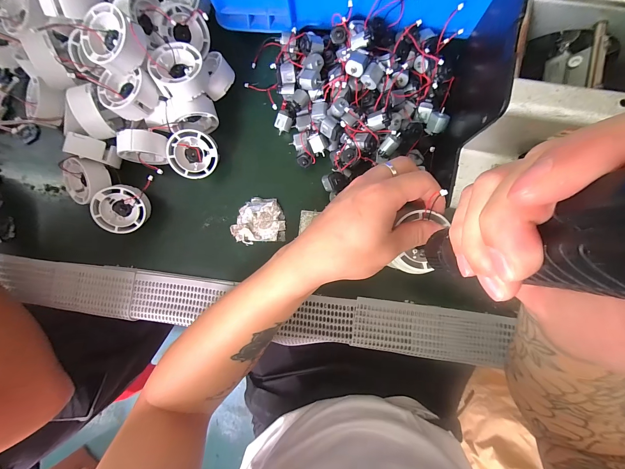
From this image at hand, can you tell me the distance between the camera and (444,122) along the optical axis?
10.98 inches

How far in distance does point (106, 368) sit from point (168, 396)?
337 mm

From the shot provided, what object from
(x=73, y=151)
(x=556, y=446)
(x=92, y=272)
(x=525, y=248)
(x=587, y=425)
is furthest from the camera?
(x=92, y=272)

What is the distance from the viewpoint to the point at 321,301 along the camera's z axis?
328mm

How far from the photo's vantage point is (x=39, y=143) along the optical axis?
36.6cm

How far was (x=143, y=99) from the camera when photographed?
284mm

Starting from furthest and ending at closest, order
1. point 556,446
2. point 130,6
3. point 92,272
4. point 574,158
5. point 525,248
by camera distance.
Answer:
point 92,272
point 130,6
point 556,446
point 525,248
point 574,158

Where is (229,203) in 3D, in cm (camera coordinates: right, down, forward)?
(-10.6, -4.0, 34.8)

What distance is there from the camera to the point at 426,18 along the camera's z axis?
0.292 m

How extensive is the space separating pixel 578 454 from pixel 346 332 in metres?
0.218

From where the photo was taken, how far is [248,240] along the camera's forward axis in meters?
0.337

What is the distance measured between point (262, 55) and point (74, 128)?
0.235 meters

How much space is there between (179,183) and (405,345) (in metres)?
0.338

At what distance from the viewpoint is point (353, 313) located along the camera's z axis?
1.053 feet

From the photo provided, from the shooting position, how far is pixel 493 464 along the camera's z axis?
693mm

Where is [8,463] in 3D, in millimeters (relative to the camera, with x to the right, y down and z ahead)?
(-432, 325, 385)

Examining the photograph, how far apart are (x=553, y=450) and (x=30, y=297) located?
583mm

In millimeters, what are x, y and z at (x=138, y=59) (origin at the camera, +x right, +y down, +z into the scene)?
(-174, -176, 272)

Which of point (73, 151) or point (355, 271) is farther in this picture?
point (73, 151)

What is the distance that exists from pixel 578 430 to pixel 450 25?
1.283 ft

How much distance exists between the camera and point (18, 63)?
327 mm

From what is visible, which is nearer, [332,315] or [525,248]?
[525,248]

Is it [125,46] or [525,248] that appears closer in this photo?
[525,248]
